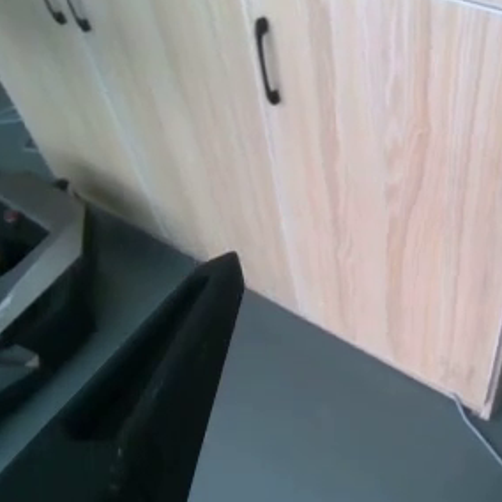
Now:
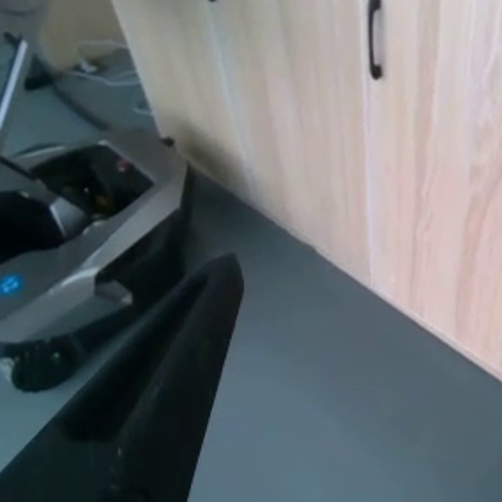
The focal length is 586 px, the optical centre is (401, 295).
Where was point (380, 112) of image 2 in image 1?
[284, 137]
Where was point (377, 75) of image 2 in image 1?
[275, 100]
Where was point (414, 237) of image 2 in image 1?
[337, 262]
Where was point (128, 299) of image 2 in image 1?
[34, 363]
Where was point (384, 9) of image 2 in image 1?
[273, 32]
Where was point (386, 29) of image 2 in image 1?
[277, 52]
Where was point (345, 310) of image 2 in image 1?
[276, 341]
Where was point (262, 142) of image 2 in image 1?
[164, 176]
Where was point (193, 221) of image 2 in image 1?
[100, 268]
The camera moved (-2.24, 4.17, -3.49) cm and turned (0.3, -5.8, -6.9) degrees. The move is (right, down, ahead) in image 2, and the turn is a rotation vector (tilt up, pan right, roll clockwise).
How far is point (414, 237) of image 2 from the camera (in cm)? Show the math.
In image 1: (337, 262)
Lens distortion: small
With the camera's turn undone = (337, 262) rotated by (-0.3, 5.8, 6.9) degrees = (401, 261)
Parallax in y = 261 - 237 = 24 px
Pixels from centre = 261 - 295 = -34 px
Depth = (focal length × move down - pixels from centre × move ahead) / parallax = (586 × 4.17 - (-34) × (-3.49)) / 24 = (2443.62 - 118.66) / 24 = 2324.96 / 24 = 96.9 cm
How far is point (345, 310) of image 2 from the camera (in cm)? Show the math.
In image 1: (276, 341)
Lens distortion: small
With the camera's turn undone = (276, 341) rotated by (-0.3, 5.8, 6.9) degrees = (332, 332)
Parallax in y = 332 - 310 = 22 px
Pixels from centre = 332 - 295 = 37 px
Depth = (focal length × move down - pixels from centre × move ahead) / parallax = (586 × 4.17 - 37 × (-3.49)) / 22 = (2443.62 - (-129.13)) / 22 = 2572.75 / 22 = 116.9 cm
